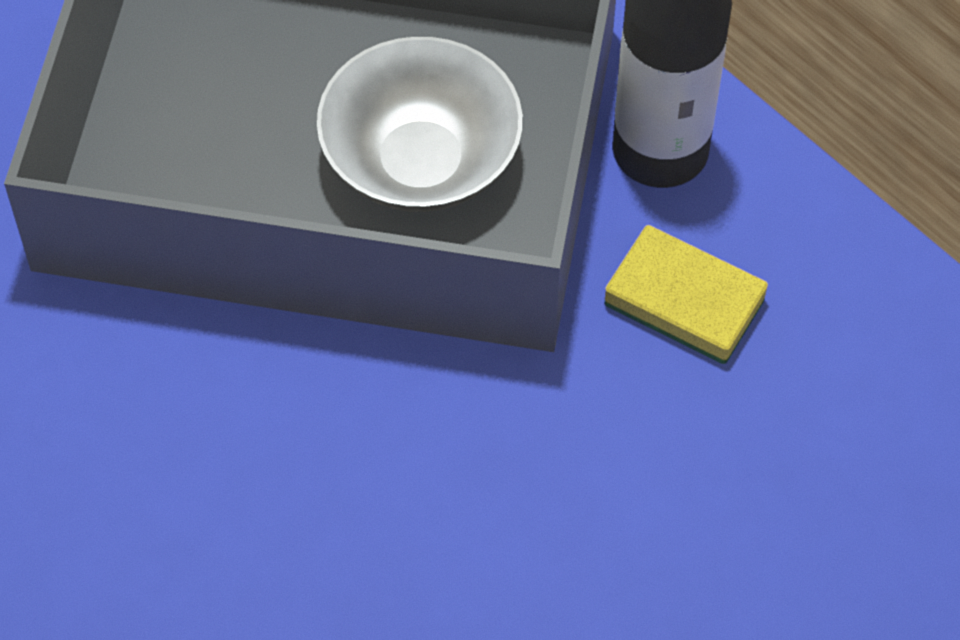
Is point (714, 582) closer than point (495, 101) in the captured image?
Yes

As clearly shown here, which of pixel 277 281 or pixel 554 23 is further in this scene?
pixel 554 23

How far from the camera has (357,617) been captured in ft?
5.462

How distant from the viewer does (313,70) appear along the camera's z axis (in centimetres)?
189.5

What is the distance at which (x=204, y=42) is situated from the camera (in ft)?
6.261

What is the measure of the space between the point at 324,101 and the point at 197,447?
0.940ft

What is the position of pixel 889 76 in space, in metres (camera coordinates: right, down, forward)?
(0.391, -0.233, 2.285)

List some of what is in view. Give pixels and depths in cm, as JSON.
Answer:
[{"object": "bowl", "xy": [419, 123], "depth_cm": 186.5}]

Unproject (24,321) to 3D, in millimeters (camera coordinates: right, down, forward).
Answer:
(-339, 1, 1783)

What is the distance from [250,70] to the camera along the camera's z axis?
1.895 m

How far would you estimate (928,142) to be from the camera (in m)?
2.303

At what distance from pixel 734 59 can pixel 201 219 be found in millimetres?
939

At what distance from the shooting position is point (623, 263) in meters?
1.781

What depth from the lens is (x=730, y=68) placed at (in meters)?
2.506

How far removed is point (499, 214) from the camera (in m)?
1.828

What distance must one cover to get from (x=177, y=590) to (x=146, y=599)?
0.073ft

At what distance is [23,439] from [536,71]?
0.498 m
